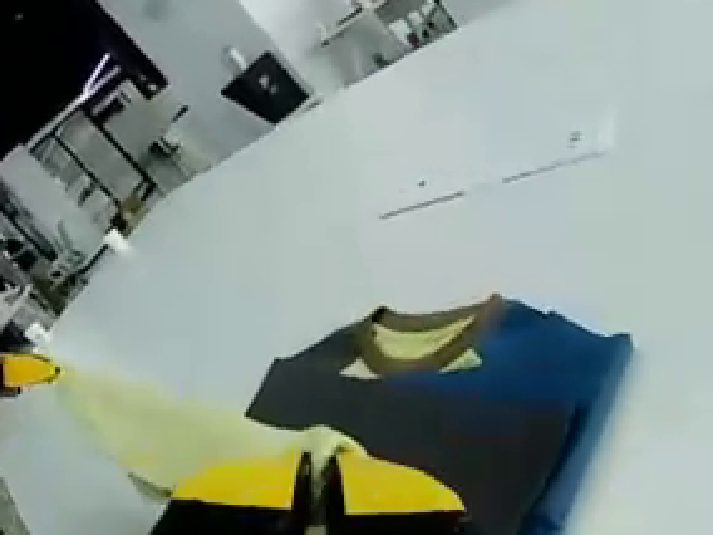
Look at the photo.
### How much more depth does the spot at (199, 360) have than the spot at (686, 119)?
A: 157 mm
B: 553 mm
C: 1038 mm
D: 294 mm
D

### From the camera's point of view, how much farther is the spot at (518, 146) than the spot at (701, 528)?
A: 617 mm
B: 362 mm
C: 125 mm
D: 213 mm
B

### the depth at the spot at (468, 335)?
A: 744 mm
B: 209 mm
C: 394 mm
C

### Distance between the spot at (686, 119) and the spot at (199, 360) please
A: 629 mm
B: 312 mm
A

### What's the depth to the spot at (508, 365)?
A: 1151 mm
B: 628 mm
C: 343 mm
C

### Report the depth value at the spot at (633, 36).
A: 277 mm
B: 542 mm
B

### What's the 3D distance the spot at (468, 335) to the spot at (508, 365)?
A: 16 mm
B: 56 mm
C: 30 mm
B

